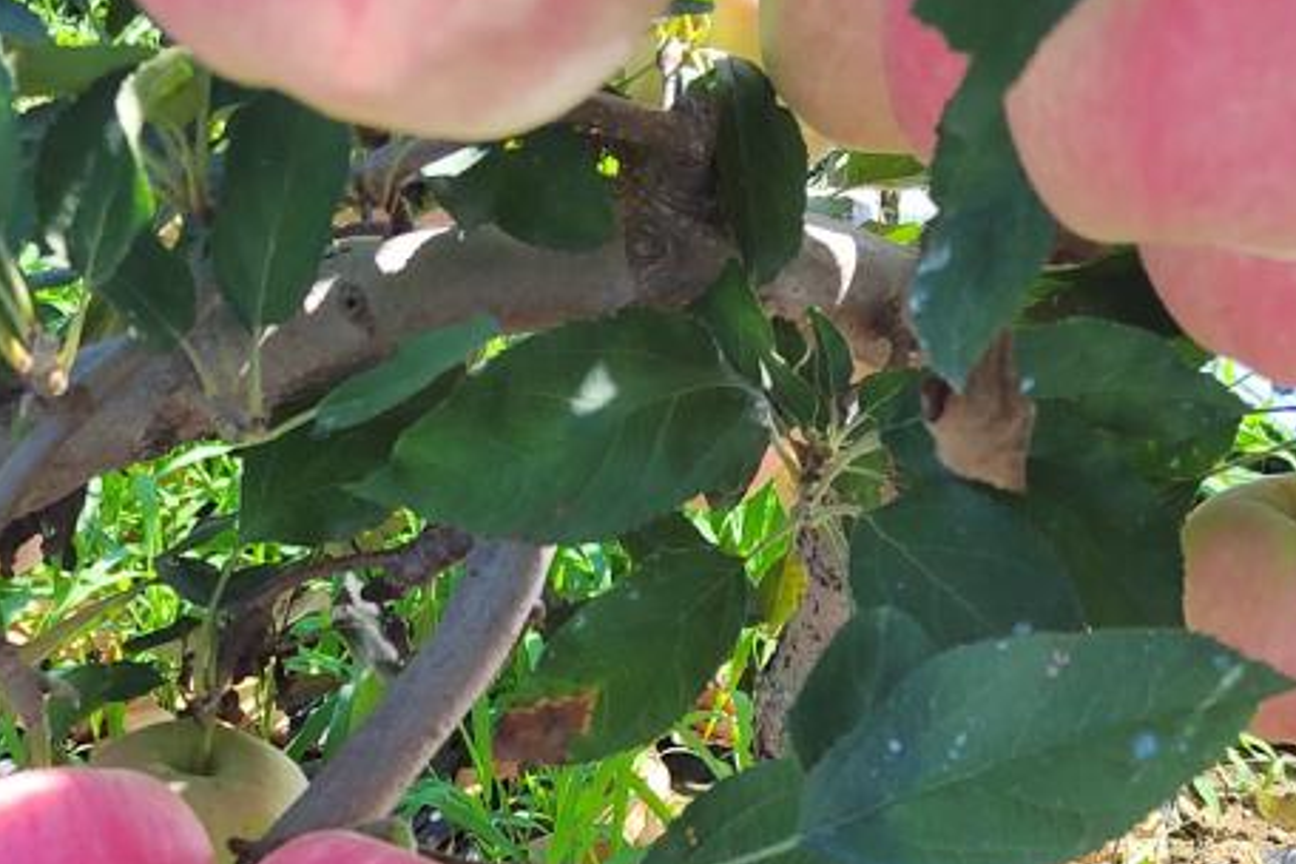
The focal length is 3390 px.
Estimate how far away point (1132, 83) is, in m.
0.459
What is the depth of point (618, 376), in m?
0.630
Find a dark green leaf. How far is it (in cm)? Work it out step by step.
Pixel: (1021, 754)
Edges: (802, 834), (1266, 675)
Size in the image = √((1266 - 802)² + (834 - 675)²) = 490 px
Actual size ≈ 7.3 cm
Depth = focal length · actual size / size in the image = 3390 · 7.3 / 490 = 50.5 cm
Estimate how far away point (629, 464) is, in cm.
62.7
